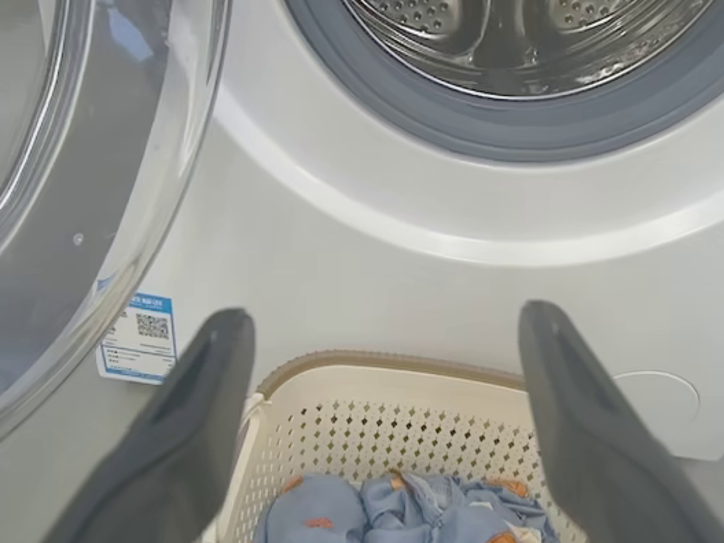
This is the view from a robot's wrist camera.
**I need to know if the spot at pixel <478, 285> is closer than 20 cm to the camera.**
No

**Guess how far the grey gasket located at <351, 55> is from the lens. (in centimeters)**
41.6 cm

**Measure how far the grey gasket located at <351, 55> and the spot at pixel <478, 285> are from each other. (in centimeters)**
19.1 cm

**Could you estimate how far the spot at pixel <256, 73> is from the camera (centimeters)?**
41.7 cm

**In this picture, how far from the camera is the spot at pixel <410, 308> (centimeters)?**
52.4 cm

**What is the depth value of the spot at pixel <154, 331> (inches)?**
22.6 in

